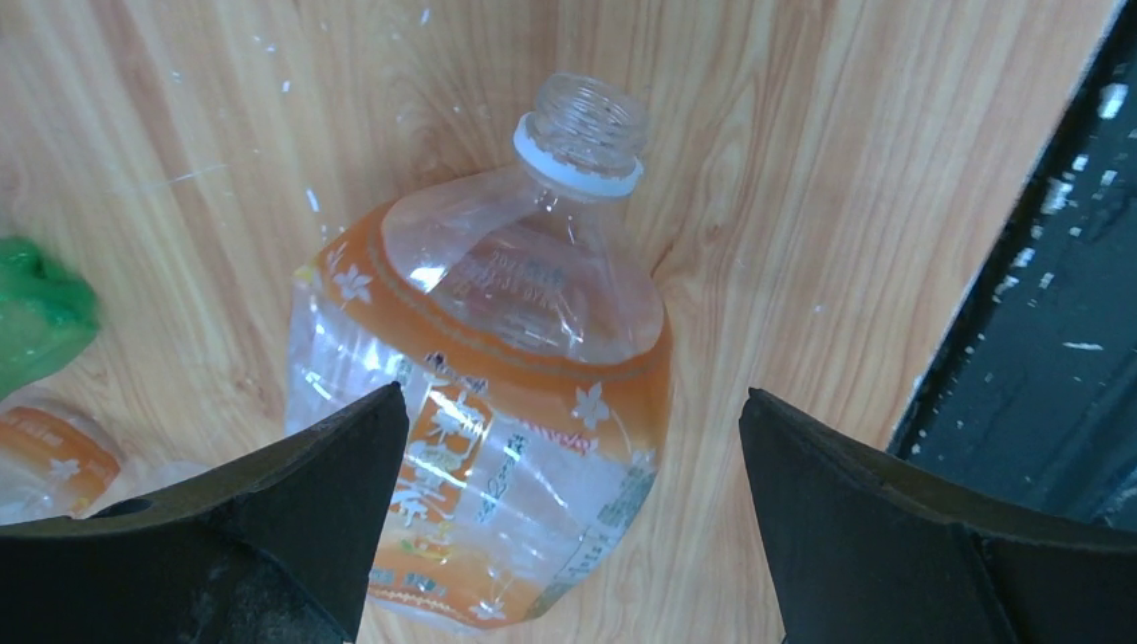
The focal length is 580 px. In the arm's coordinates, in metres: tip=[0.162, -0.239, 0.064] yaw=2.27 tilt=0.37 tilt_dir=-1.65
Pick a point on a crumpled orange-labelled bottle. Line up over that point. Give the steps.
Crumpled orange-labelled bottle: pixel (498, 389)
Spot straight below the gripper: (573, 395)
Gap right in the image ≈ -0.017 m
Gap up in the image ≈ 0.004 m
Image right, in the arm's axes = (cos(yaw), sin(yaw)) = (cos(2.27), sin(2.27)) = (-0.644, 0.765)
Image up, in the arm's axes = (-sin(yaw), cos(yaw)) = (-0.765, -0.644)
Move = gap right × image right + gap up × image up = -0.017 × (-0.644, 0.765) + 0.004 × (-0.765, -0.644) = (0.008, -0.016) m
New position = tip + move = (0.162, -0.239) + (0.008, -0.016) = (0.170, -0.255) m
Distance to move = √(0.008² + (-0.016)²) = 0.018 m
Lined up already (within 0.02 m)? 0.018 < 0.02, so yes
